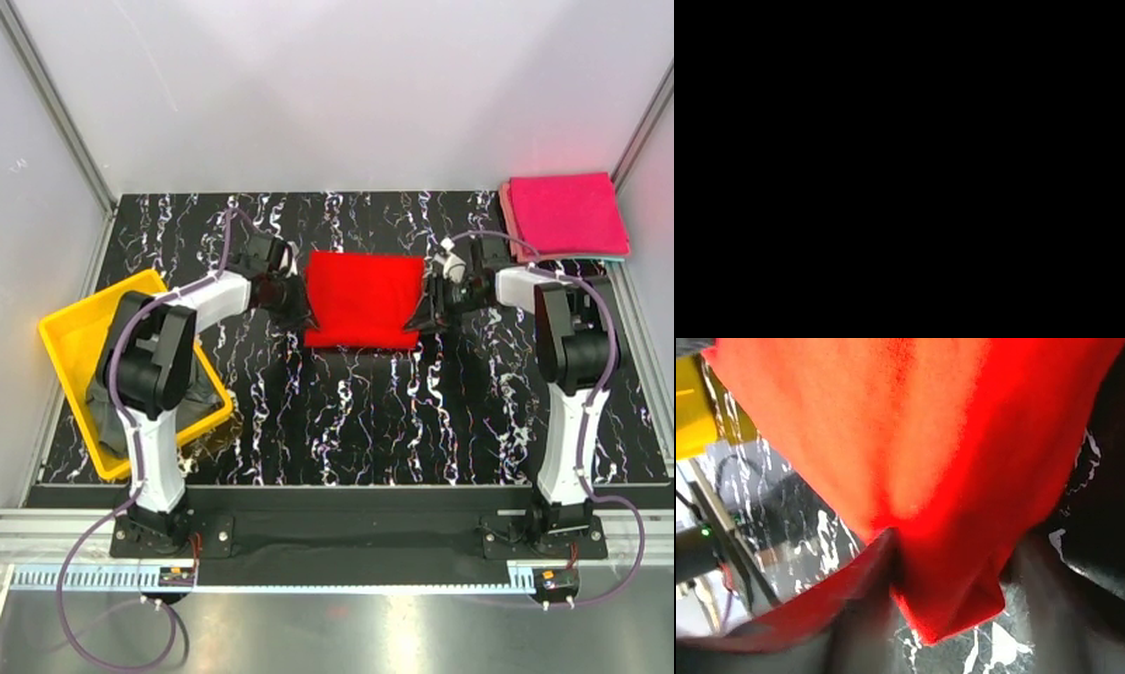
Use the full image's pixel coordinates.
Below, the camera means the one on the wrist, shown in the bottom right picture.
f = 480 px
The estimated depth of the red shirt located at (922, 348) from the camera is 11.9 centimetres.
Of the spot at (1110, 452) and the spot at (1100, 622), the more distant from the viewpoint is the spot at (1110, 452).
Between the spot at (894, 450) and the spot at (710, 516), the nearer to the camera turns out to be the spot at (894, 450).
